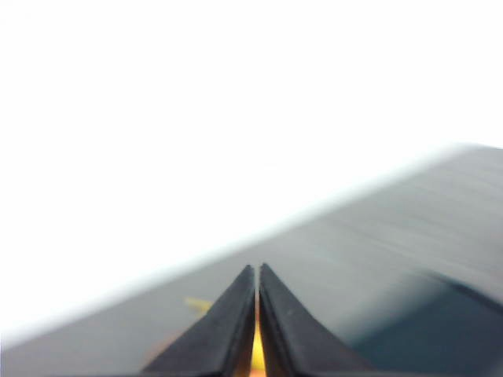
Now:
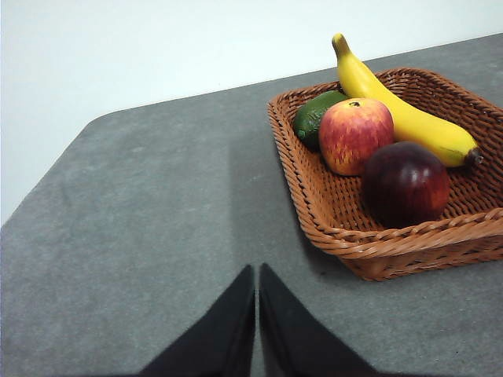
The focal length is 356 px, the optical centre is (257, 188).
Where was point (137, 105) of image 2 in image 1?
[22, 340]
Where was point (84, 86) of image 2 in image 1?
out of view
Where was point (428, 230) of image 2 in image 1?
out of view
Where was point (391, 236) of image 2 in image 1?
out of view
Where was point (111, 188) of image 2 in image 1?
out of view
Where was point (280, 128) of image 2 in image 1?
out of view
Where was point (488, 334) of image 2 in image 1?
out of view
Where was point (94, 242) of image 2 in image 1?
out of view
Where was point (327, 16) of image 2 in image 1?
[206, 225]
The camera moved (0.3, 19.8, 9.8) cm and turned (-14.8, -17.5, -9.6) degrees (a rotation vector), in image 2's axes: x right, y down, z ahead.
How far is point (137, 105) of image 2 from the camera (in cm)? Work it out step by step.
In image 1: (22, 340)
Lens distortion: small
Without the rotation = (22, 340) rotated by (14.8, 17.5, 9.6) degrees = (153, 202)
Parallax in y = 202 − 105 = 97 px
Pixels from centre = 202 − 188 = 14 px
Depth = (focal length × move down − pixels from centre × move ahead) / parallax = (356 × 19.8 − 14 × 9.8) / 97 = (7048.8 − 137.2) / 97 = 6911.6 / 97 = 71.3 cm
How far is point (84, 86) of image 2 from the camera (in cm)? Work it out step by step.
In image 1: out of view, so can't triangulate
Estimated depth ≈ 67.7 cm
